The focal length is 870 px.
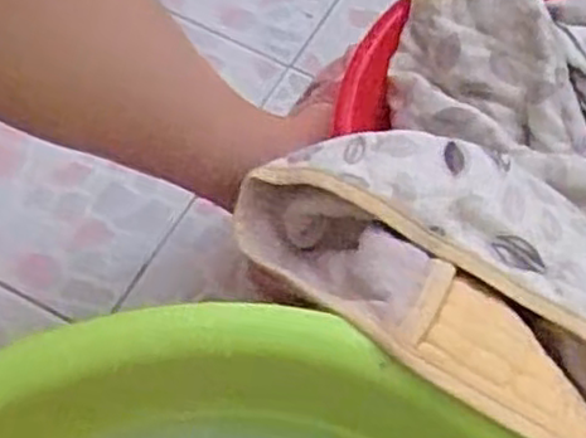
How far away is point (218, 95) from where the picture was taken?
0.537m

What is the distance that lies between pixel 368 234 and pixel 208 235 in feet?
0.754

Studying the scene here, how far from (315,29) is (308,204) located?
322 millimetres

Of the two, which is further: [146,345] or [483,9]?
[483,9]

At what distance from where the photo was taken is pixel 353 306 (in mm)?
486

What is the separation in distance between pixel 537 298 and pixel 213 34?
0.436 metres

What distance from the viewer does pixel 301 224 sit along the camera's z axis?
562mm

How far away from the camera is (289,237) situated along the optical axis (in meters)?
0.569

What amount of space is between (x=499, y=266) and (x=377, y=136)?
113mm

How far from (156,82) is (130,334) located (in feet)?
0.464

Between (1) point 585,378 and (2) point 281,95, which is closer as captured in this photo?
(1) point 585,378

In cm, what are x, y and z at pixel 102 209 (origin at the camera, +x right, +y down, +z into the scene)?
(-15.3, -0.8, 72.5)

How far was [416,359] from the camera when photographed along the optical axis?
45.7 centimetres

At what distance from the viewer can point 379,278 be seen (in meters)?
0.500

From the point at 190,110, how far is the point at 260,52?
28.7cm

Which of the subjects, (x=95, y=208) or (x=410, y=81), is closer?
(x=410, y=81)

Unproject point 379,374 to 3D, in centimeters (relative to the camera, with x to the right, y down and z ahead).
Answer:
(4.7, 8.3, 46.6)

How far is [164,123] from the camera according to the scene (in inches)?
20.39

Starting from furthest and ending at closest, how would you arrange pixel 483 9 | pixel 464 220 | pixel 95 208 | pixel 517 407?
pixel 95 208 > pixel 483 9 > pixel 464 220 > pixel 517 407

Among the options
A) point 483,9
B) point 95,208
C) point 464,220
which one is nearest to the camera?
point 464,220

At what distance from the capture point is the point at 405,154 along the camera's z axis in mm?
532

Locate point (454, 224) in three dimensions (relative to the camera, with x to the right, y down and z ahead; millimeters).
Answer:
(96, 3, 510)

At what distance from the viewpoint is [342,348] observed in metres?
0.473
